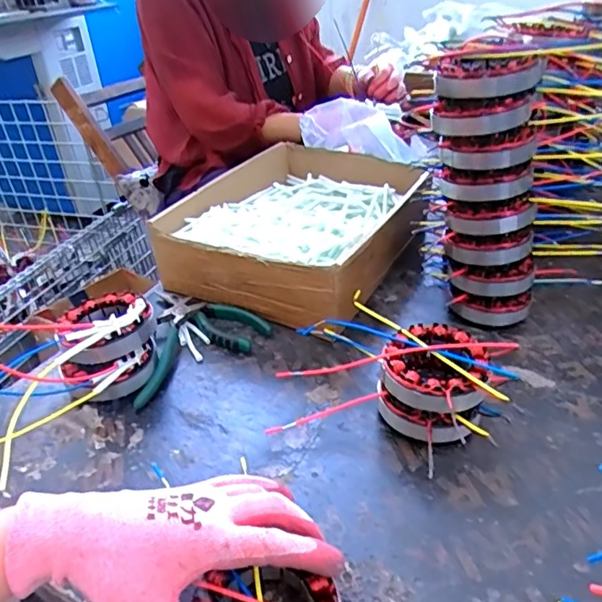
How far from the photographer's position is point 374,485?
0.410 metres

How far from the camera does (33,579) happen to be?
0.279m

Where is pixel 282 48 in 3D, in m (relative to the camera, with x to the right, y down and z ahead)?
(-0.036, -0.492, 1.041)

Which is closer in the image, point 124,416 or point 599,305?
point 124,416

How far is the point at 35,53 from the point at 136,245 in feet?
2.618

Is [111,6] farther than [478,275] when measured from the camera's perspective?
Yes

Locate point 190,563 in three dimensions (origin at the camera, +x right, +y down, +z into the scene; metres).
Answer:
(-0.061, 0.144, 0.293)

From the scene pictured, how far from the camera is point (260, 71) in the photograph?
1.019 m

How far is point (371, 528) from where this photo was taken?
38.0 centimetres

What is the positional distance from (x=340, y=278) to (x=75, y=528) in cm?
31.5

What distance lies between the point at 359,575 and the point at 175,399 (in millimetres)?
228

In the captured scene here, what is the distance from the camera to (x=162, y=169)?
1.131 metres

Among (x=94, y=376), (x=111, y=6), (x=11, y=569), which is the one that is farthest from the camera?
(x=111, y=6)

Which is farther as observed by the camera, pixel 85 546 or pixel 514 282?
pixel 514 282

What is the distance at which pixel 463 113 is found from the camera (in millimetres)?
469

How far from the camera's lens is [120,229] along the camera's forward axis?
1.369 meters

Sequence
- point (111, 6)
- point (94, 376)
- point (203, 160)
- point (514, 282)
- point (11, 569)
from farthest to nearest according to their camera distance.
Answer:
point (111, 6)
point (203, 160)
point (514, 282)
point (94, 376)
point (11, 569)

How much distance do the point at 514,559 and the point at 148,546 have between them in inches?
9.35

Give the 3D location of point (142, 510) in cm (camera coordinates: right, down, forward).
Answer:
(-9.0, 11.9, 30.3)

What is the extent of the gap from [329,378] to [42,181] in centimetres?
120.5

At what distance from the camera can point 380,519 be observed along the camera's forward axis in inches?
15.19

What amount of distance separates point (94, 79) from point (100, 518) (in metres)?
1.951

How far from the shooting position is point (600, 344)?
0.539 m
